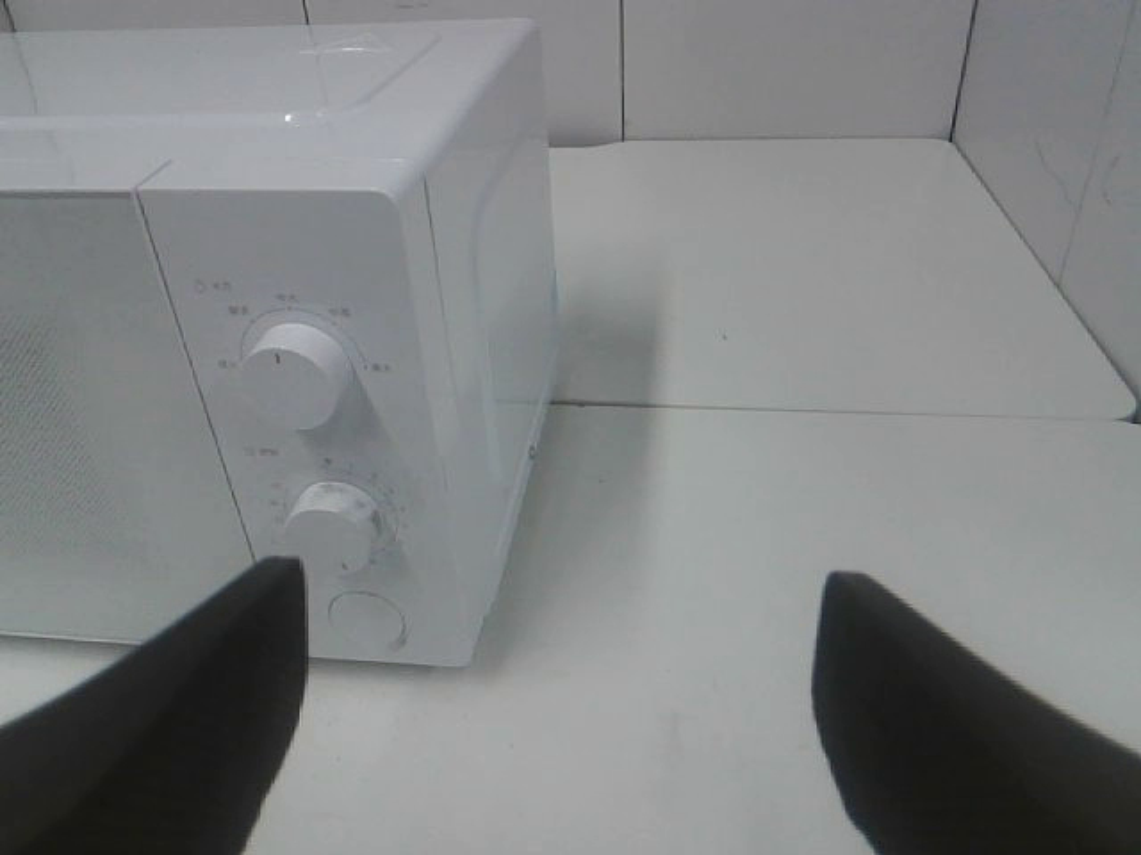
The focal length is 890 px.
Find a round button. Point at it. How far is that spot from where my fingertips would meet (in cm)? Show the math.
Where the fingertips would meet: pixel (572, 625), depth ≈ 12.0 cm
Round button: pixel (295, 374), depth ≈ 32.0 cm
Forward = object depth − fingertip depth = 32.0 − 12.0 = 20.0 cm
Right of the fingertips ≈ -9.9 cm
Down from the fingertips ≈ -3.8 cm
Straight-line distance = √(forward² + right² + down²) = √(20.0² + (-9.9)² + (-3.8)²) = 22.6 cm
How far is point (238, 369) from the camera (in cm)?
34.1
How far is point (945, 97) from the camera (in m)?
1.012
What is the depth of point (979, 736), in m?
0.083
